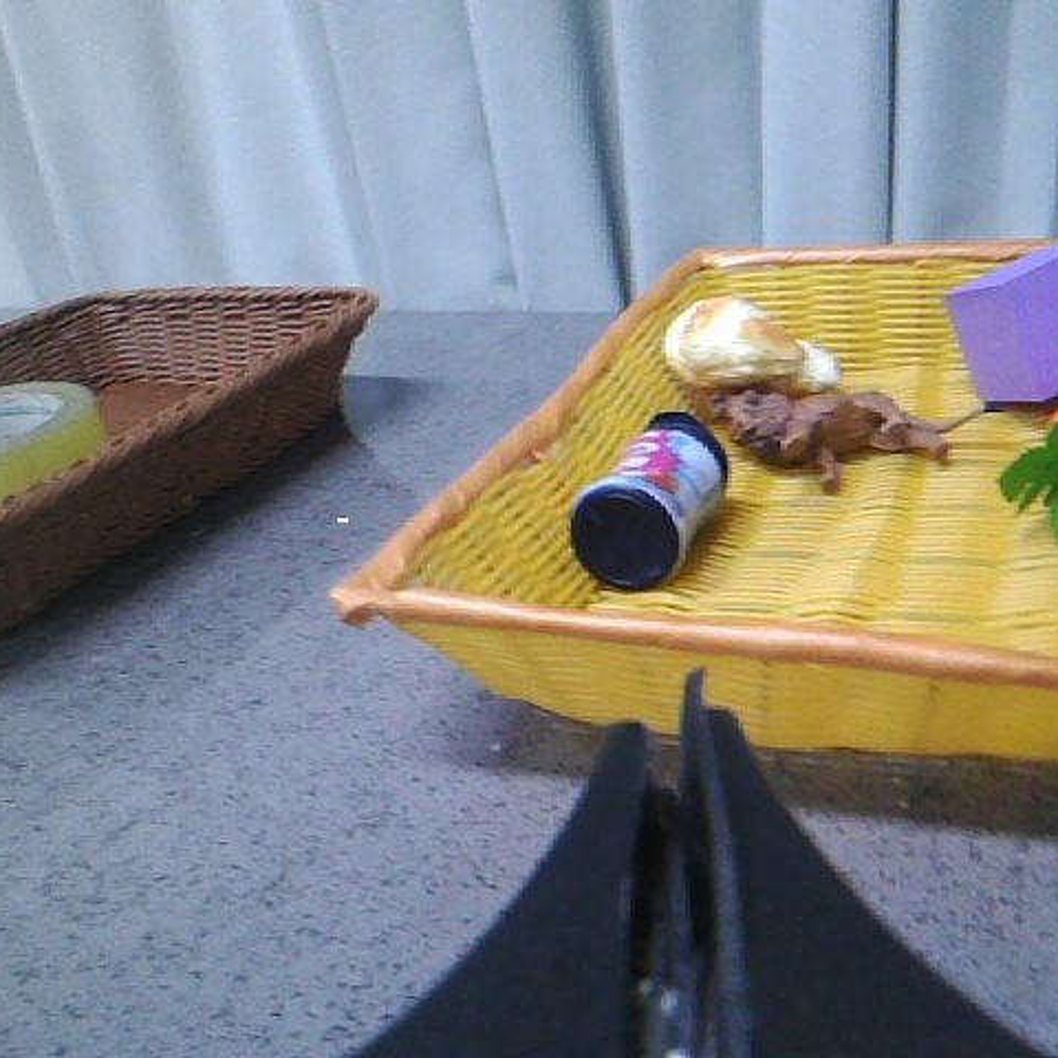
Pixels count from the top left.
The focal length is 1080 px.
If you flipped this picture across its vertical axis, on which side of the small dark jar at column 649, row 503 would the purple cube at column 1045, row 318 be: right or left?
left

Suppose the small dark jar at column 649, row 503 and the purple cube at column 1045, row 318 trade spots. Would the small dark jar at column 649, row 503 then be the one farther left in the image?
no

